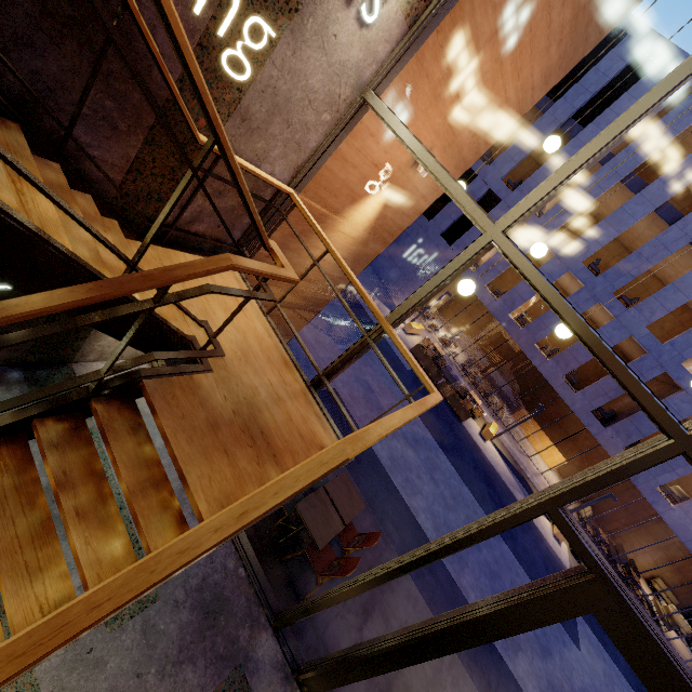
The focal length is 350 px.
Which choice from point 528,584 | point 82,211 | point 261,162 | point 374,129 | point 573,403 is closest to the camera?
point 82,211

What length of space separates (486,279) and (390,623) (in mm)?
16997

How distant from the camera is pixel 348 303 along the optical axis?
14.7 meters

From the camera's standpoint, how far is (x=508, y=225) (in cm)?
283

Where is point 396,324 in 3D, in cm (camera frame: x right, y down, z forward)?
(50, -21, 341)

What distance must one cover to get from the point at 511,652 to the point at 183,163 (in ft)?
36.7

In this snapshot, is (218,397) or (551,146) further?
(551,146)

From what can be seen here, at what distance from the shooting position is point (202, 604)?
382 centimetres

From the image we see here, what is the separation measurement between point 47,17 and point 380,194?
380 centimetres

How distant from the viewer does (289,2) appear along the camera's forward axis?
8.25 feet

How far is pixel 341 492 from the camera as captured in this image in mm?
5367

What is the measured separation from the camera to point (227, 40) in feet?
8.20

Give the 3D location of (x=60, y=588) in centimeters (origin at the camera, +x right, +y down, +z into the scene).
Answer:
(-152, 129, 183)

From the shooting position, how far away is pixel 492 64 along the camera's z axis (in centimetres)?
412

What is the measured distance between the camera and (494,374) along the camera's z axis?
2511 centimetres

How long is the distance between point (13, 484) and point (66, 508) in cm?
35

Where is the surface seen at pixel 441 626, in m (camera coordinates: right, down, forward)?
(0.88, 2.58, 3.18)

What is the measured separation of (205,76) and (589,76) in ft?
70.7

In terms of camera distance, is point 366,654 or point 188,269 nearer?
point 188,269

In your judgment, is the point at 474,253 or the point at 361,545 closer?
the point at 474,253

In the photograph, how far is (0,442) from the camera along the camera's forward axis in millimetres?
2025

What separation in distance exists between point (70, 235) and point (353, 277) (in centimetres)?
220

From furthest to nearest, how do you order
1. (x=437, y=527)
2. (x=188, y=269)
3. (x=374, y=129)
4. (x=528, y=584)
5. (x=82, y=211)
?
1. (x=437, y=527)
2. (x=374, y=129)
3. (x=528, y=584)
4. (x=82, y=211)
5. (x=188, y=269)
